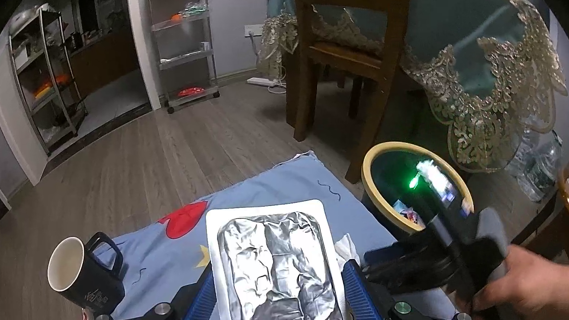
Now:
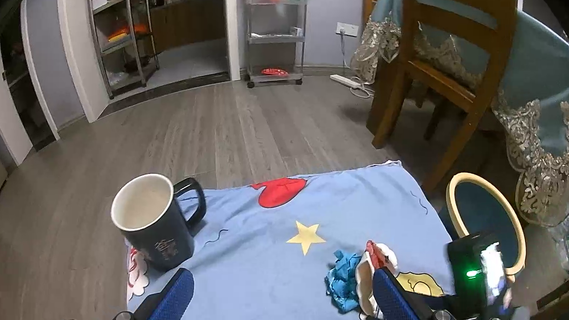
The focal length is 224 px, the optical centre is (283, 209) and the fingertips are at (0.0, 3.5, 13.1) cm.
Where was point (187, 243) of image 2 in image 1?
[115, 288]
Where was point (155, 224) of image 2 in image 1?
[78, 281]
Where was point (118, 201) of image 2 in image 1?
[50, 267]
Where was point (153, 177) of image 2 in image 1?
[70, 239]
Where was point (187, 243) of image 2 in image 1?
[115, 289]
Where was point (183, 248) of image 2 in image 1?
[112, 294]
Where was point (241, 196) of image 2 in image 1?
[150, 234]
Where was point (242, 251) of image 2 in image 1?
[160, 285]
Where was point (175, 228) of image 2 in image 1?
[98, 279]
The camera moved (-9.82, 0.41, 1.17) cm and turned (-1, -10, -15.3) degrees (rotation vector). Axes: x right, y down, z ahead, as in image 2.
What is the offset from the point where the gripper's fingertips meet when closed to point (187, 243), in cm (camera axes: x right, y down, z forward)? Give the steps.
Match in image 1: (115, 288)
Lens distortion: too large to triangulate
Estimated depth: about 27.1 cm
Right of the camera: about -12.5 cm
Down from the camera: about 4.3 cm
Offset = (right, down, depth) - fingertips = (-12.5, 4.3, 27.1) - (0.0, 3.5, 13.1) = (-12.5, 0.8, 14.0) cm
Would closing now pinch that exact spot? no
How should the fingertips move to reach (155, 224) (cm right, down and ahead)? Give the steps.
Match in image 1: (78, 281)
Lens distortion: too large to triangulate
Estimated depth: about 20.0 cm
Right of the camera: about -12.9 cm
Down from the camera: about 1.5 cm
Offset = (right, down, depth) - fingertips = (-12.9, 1.5, 20.0) - (0.0, 3.5, 13.1) = (-12.9, -2.0, 6.9) cm
Would closing now pinch that exact spot? no
